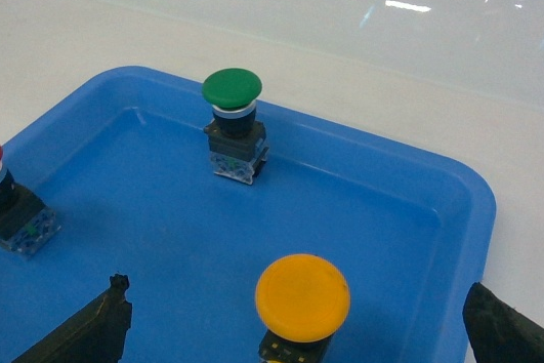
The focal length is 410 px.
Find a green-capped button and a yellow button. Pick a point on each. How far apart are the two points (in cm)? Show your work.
Green-capped button: at (231, 87), depth ~ 25.5 cm
Yellow button: at (301, 292), depth ~ 16.4 cm
Difference across the image ~ 11.4 cm
Depth difference = 25.5 - 16.4 = 9.1 cm
Straight-line distance = sqrt(difference across the image**2 + depth difference**2) = sqrt(11.4**2 + 9.1**2) = 14.6 cm
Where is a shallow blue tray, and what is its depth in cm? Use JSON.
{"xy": [394, 212], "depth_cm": 28.2}
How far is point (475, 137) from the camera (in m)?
0.330
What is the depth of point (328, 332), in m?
0.156
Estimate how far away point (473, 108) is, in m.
0.357
